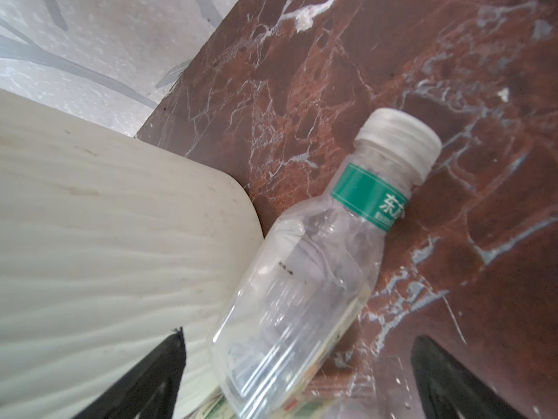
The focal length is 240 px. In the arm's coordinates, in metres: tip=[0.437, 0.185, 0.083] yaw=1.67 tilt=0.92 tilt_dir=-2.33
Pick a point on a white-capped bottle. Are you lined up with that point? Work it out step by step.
White-capped bottle: at (307, 284)
Spot straight below the gripper: (319, 334)
Error right in the image ≈ -0.002 m
Error up in the image ≈ 0.020 m
Image right, in the arm's axes = (cos(yaw), sin(yaw)) = (cos(1.67), sin(1.67)) = (-0.099, 0.995)
Image up, in the arm's axes = (-sin(yaw), cos(yaw)) = (-0.995, -0.099)
Move = error right · image right + error up · image up = -0.002 · (-0.099, 0.995) + 0.020 · (-0.995, -0.099) = (-0.020, -0.004) m
New position = tip + move = (0.437, 0.185) + (-0.020, -0.004) = (0.417, 0.181) m
Distance to move = √((-0.020)² + (-0.004)²) = 0.02040 m
Lined up (within 0.02 m)? 0.02040 ≥ 0.02, so no
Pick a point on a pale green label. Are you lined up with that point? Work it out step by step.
Pale green label: at (360, 191)
Spot straight below the gripper: (319, 334)
Error right in the image ≈ 0.020 m
Error up in the image ≈ 0.061 m
Image right, in the arm's axes = (cos(yaw), sin(yaw)) = (cos(1.67), sin(1.67)) = (-0.099, 0.995)
Image up, in the arm's axes = (-sin(yaw), cos(yaw)) = (-0.995, -0.099)
Move = error right · image right + error up · image up = 0.020 · (-0.099, 0.995) + 0.061 · (-0.995, -0.099) = (-0.063, 0.014) m
New position = tip + move = (0.437, 0.185) + (-0.063, 0.014) = (0.374, 0.199) m
Distance to move = √((-0.063)² + 0.014²) = 0.065 m
Lined up (within 0.02 m)? 0.065 ≥ 0.02, so no
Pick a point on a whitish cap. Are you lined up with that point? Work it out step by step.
Whitish cap: at (391, 128)
Spot straight below the gripper: (319, 334)
Error right in the image ≈ 0.036 m
Error up in the image ≈ 0.088 m
Image right, in the arm's axes = (cos(yaw), sin(yaw)) = (cos(1.67), sin(1.67)) = (-0.099, 0.995)
Image up, in the arm's axes = (-sin(yaw), cos(yaw)) = (-0.995, -0.099)
Move = error right · image right + error up · image up = 0.036 · (-0.099, 0.995) + 0.088 · (-0.995, -0.099) = (-0.091, 0.027) m
New position = tip + move = (0.437, 0.185) + (-0.091, 0.027) = (0.346, 0.212) m
Distance to move = √((-0.091)² + 0.027²) = 0.095 m
Lined up (within 0.02 m)? 0.095 ≥ 0.02, so no
